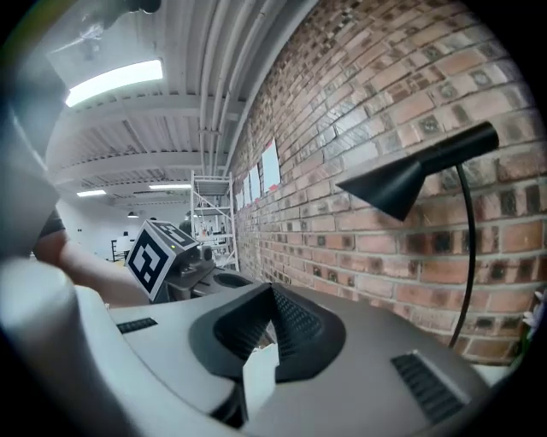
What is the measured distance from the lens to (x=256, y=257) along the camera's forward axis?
43.84 inches

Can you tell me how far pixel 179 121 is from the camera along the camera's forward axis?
1.574 meters

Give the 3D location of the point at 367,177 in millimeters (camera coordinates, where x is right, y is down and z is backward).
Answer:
(164, -71, -188)

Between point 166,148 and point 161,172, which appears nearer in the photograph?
point 166,148

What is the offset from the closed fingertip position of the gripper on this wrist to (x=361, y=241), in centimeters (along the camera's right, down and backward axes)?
(25.6, 1.5, -21.5)

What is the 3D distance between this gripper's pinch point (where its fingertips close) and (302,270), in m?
0.510

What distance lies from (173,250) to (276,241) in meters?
0.689

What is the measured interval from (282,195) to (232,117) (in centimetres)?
160.9

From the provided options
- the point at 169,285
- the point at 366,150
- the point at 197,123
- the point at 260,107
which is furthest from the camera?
the point at 197,123

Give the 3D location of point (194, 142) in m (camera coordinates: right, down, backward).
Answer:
(-1.637, -1.567, -2.225)

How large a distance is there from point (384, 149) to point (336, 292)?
46.2 centimetres

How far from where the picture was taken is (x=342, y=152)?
35.1 cm

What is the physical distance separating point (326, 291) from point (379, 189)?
16.65 inches

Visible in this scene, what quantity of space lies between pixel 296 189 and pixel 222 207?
1.496 meters

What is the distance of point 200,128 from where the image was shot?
1.462 m

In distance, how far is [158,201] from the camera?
10.452 ft

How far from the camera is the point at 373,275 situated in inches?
11.06

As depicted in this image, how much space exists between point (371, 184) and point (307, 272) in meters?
0.460

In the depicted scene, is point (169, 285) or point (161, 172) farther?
point (161, 172)

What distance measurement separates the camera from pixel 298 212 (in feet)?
1.874

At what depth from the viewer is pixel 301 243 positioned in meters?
0.565

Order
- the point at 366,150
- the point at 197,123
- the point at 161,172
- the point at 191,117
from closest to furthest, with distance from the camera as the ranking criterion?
1. the point at 366,150
2. the point at 191,117
3. the point at 197,123
4. the point at 161,172

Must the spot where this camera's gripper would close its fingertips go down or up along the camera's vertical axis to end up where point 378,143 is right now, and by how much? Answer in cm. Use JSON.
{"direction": "up", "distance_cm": 24.4}

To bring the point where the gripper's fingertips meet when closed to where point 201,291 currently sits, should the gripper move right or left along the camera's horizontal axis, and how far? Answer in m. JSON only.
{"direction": "left", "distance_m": 0.065}

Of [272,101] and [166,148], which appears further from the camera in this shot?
[166,148]

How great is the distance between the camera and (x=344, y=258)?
0.368 metres

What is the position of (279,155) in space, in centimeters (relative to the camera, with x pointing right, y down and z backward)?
(3.9, -34.9, -67.9)
